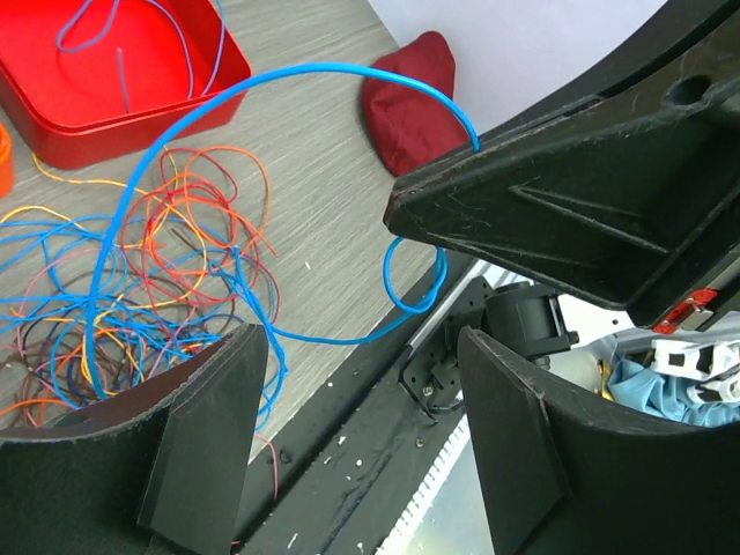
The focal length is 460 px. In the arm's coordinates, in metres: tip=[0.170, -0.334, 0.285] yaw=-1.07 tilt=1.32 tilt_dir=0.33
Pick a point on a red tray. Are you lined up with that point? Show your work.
Red tray: at (63, 98)
Going straight down, the gripper lands at: (175, 411)
Gap right in the picture ~ -0.128 m
Gap up in the picture ~ 0.239 m
Picture right, in the arm's axes = (cos(yaw), sin(yaw)) = (cos(-1.07), sin(-1.07)) = (0.480, -0.877)
Picture up, in the arm's axes = (-sin(yaw), cos(yaw)) = (0.877, 0.480)
Move = gap right * picture right + gap up * picture up = -0.128 * (0.480, -0.877) + 0.239 * (0.877, 0.480) = (0.148, 0.227) m
New position = tip + move = (0.170, -0.334) + (0.148, 0.227) = (0.318, -0.107) m
Distance to move = sqrt(0.148**2 + 0.227**2) = 0.271 m
Lined up (within 0.02 m)? 0.271 >= 0.02, so no
